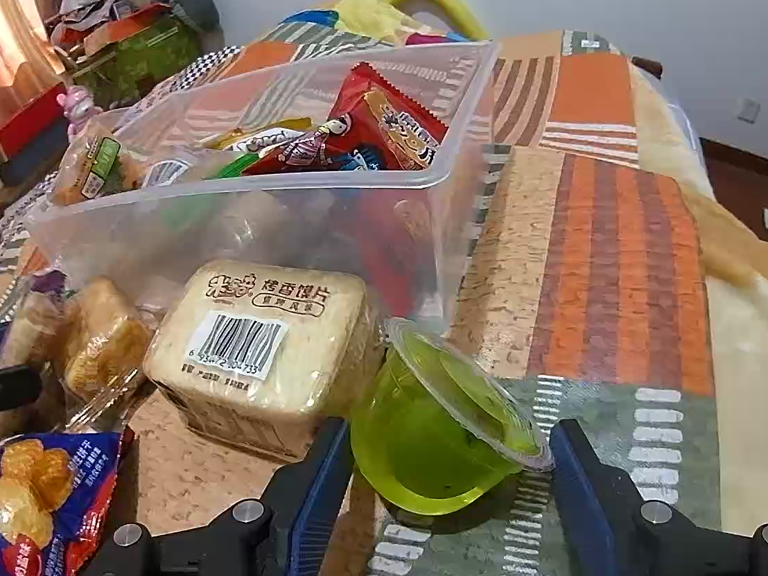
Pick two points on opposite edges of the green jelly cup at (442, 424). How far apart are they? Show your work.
Real size ≈ 4.3 cm
Edges: (380, 495), (487, 374)
Apparent size = √((487 − 380)² + (495 − 374)²) = 162 px
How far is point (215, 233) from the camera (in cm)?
13.4
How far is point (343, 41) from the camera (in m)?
0.591
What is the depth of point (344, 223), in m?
0.120
